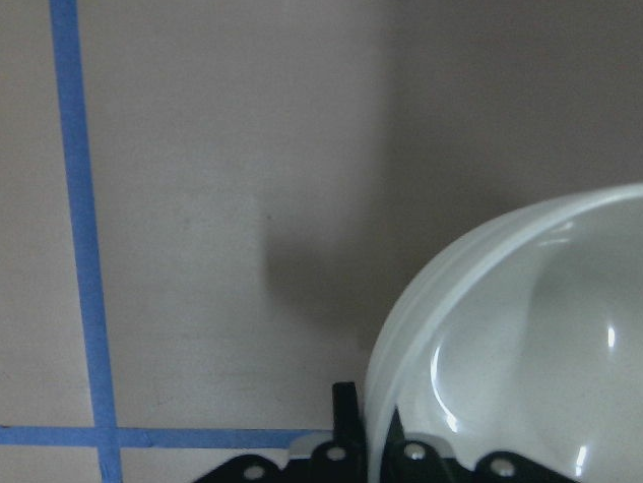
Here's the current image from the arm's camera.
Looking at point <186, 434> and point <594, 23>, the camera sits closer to point <594, 23>.
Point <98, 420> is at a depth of 21 centimetres.
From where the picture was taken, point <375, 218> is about 19 centimetres away.
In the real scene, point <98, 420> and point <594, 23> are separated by 26 centimetres, point to point.
